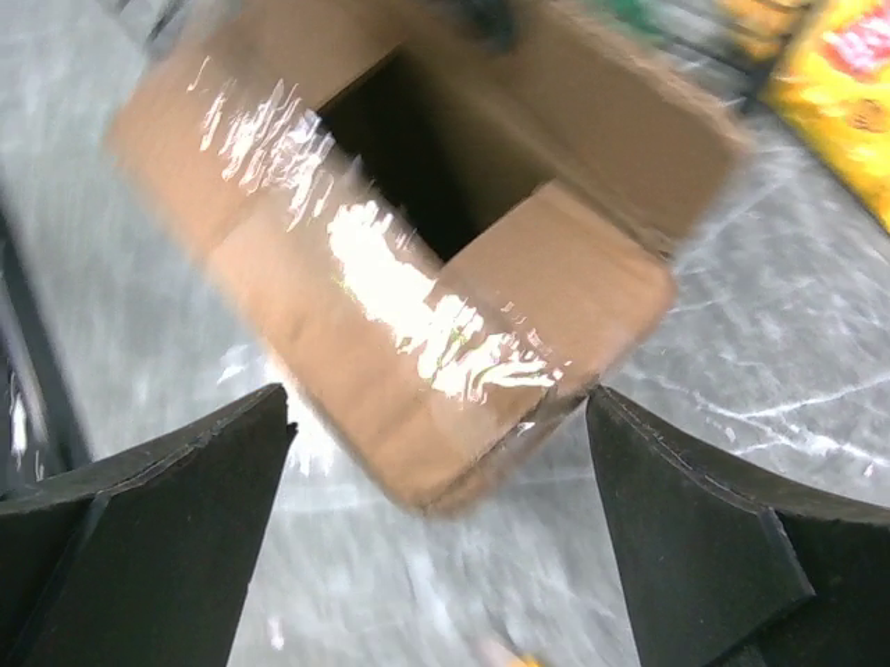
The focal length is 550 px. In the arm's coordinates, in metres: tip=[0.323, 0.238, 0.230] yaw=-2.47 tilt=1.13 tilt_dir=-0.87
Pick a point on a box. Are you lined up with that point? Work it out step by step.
Box: pixel (447, 284)
Going straight down, the gripper lands at: (436, 398)
Offset right in the image ≈ 0.004 m
Offset up in the image ≈ 0.030 m
Image right, in the arm's axes = (cos(yaw), sin(yaw)) = (cos(-2.47), sin(-2.47)) = (-0.783, -0.622)
Image up, in the arm's axes = (-sin(yaw), cos(yaw)) = (0.622, -0.783)
Move = offset right × image right + offset up × image up = 0.004 × (-0.783, -0.622) + 0.030 × (0.622, -0.783) = (0.016, -0.026) m
Goal = tip + move = (0.323, 0.238) + (0.016, -0.026) = (0.339, 0.212) m
Length of the move = √(0.016² + (-0.026)²) = 0.031 m
Lined up (within 0.02 m)? 0.031 ≥ 0.02, so no
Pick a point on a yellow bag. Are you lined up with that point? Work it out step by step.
Yellow bag: pixel (829, 89)
Going straight down, the gripper lands at: (436, 398)
Offset right in the image ≈ 0.242 m
Offset up in the image ≈ 0.228 m
Image right, in the arm's axes = (cos(yaw), sin(yaw)) = (cos(-2.47), sin(-2.47)) = (-0.783, -0.622)
Image up, in the arm's axes = (-sin(yaw), cos(yaw)) = (0.622, -0.783)
Move = offset right × image right + offset up × image up = 0.242 × (-0.783, -0.622) + 0.228 × (0.622, -0.783) = (-0.048, -0.329) m
Goal = tip + move = (0.323, 0.238) + (-0.048, -0.329) = (0.275, -0.091) m
Length of the move = √((-0.048)² + (-0.329)²) = 0.332 m
Lined up (within 0.02 m)? 0.332 ≥ 0.02, so no
